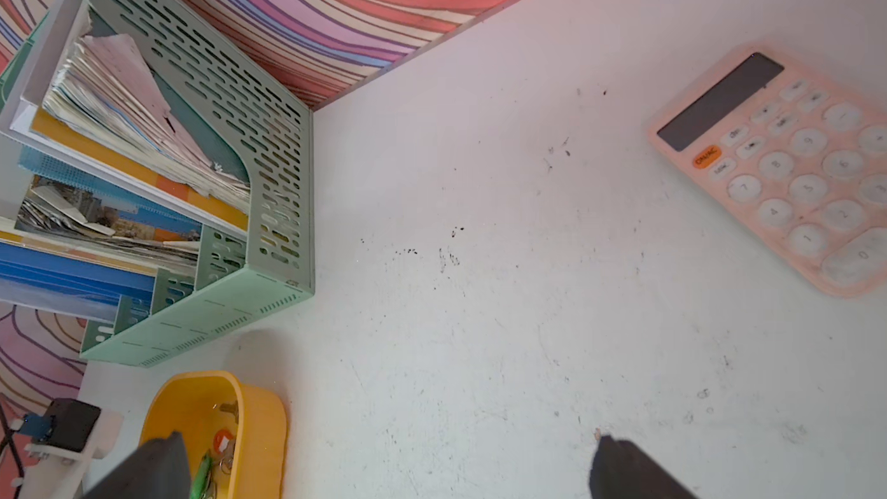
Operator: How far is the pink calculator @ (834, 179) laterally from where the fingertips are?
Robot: Around 24.7cm to the right.
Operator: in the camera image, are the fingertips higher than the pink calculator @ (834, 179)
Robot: No.
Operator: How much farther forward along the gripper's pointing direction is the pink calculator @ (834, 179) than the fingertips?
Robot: Something like 16.6cm.
